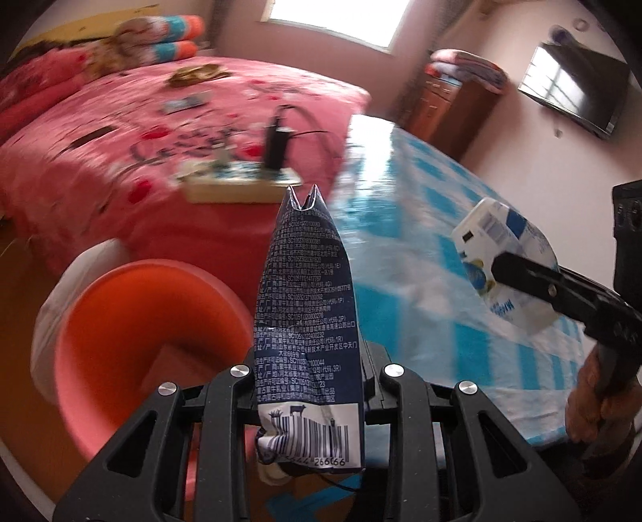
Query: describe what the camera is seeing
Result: A gripper holds a dark blue printed packet with a barcode in a bedroom, with an orange bin, a pink floral bed and a table with a blue-and-white checked cover around it, while a second gripper on the right holds a white and blue packet.
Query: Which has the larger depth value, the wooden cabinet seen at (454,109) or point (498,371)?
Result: the wooden cabinet seen at (454,109)
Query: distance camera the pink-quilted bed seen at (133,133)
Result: 408 millimetres
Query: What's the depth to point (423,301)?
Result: 180 millimetres
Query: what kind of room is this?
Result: It's a bedroom.
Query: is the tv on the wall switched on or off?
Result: It looks switched off, with a dark screen reflecting the window.
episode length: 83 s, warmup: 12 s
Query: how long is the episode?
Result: 83 s
